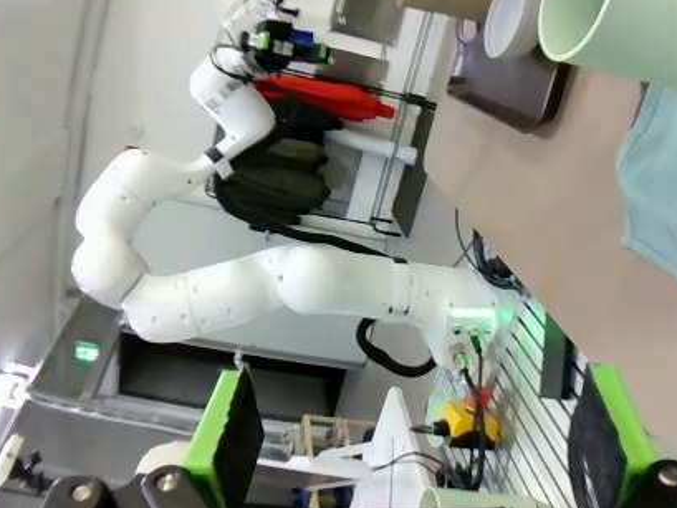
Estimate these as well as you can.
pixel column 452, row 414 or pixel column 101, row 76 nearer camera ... pixel column 452, row 414
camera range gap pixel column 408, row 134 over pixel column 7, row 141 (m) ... 1.4
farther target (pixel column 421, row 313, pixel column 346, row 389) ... pixel column 346, row 389
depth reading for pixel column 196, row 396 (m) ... 5.1
